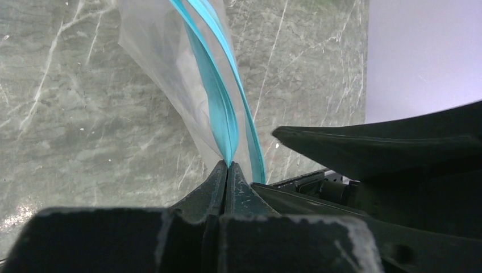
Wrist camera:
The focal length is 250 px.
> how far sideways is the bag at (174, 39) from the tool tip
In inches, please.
left 3.2 inches
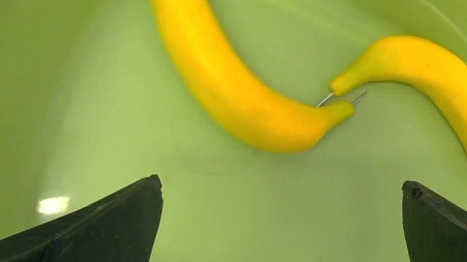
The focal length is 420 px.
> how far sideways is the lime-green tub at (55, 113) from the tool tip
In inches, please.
left 4.9 inches
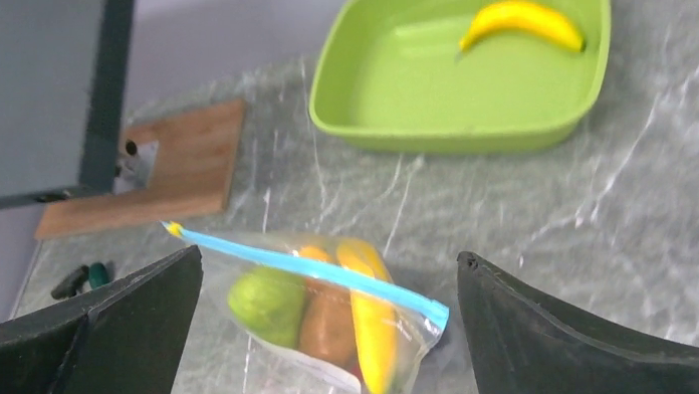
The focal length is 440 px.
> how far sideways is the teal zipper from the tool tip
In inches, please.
left 0.9 inches
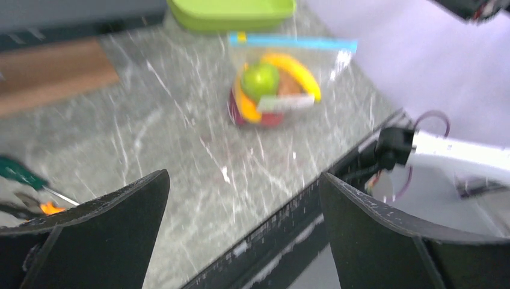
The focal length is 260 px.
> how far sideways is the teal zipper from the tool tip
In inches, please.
left 0.8 inches
